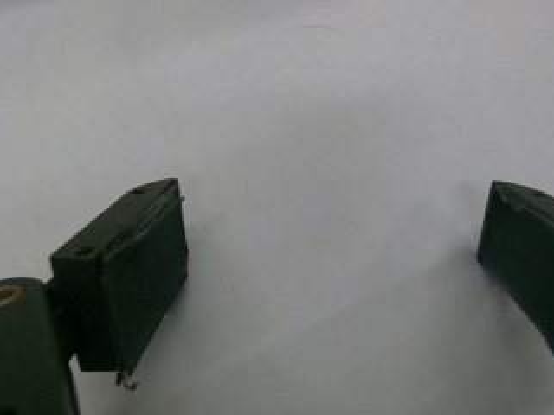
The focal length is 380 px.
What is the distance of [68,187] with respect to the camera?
120 mm

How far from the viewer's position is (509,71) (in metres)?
0.13

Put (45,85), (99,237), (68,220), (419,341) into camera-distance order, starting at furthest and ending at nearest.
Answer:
(45,85) → (68,220) → (419,341) → (99,237)

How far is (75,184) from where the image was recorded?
4.73 inches

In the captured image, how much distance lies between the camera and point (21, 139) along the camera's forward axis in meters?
0.13

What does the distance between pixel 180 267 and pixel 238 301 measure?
1.7cm

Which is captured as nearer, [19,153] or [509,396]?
[509,396]

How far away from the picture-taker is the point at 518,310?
93mm

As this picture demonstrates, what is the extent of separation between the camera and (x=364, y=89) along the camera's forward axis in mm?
131

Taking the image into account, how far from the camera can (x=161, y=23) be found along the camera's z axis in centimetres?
15.3

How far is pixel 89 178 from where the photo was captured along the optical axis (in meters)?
0.12

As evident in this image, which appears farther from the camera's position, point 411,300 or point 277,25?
point 277,25

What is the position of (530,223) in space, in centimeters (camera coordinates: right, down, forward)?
(5.0, 0.3, 6.9)

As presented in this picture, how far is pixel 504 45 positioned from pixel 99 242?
15.5 cm

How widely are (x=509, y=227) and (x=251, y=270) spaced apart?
6.4 centimetres

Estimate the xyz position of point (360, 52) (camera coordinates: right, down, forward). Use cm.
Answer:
(3.2, -5.9, 14.0)

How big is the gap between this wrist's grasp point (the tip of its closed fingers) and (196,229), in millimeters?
43

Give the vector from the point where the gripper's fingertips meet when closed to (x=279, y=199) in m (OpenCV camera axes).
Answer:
(-0.019, -0.004, 0.003)

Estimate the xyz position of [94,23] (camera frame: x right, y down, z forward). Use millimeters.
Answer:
(-72, -73, 154)

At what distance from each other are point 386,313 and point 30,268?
9.7cm

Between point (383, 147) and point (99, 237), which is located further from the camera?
point (383, 147)

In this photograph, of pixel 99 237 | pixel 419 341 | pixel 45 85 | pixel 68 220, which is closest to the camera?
pixel 99 237

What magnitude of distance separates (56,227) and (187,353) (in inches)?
2.16

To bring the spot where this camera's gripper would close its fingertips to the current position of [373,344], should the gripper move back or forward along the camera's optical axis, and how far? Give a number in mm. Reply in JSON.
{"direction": "back", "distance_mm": 18}

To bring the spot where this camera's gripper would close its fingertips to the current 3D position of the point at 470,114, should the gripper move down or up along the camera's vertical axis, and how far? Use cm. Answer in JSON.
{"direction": "up", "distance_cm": 3.4}

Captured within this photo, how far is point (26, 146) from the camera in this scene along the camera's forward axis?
128 millimetres

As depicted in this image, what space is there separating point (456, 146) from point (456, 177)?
0.040ft
